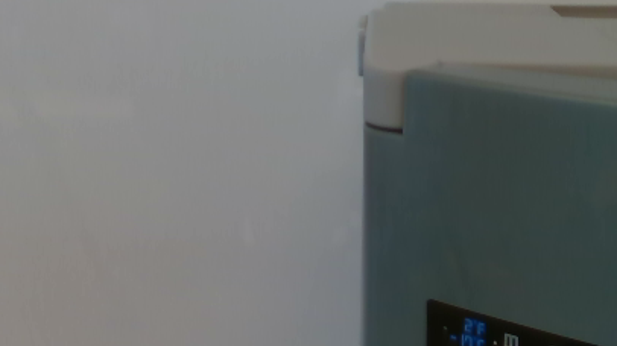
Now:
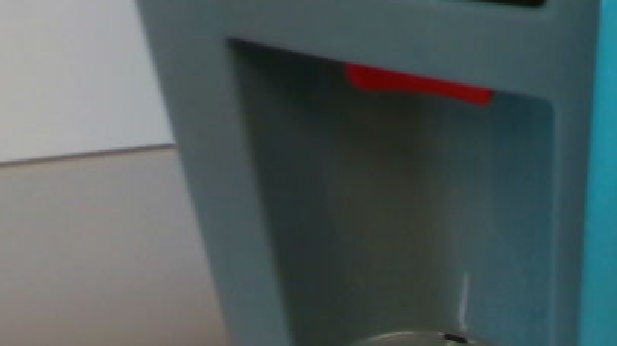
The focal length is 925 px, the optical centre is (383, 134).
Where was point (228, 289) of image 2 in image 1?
out of view
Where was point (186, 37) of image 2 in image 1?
out of view
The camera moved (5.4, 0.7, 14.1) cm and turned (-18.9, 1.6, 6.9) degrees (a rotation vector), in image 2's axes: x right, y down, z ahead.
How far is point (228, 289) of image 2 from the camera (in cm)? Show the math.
Same point in image 1: out of view, so can't triangulate
Depth by eye ≈ 33.2 cm
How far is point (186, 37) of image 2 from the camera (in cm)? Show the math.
Same point in image 1: out of view, so can't triangulate
Depth by eye ≈ 27.1 cm
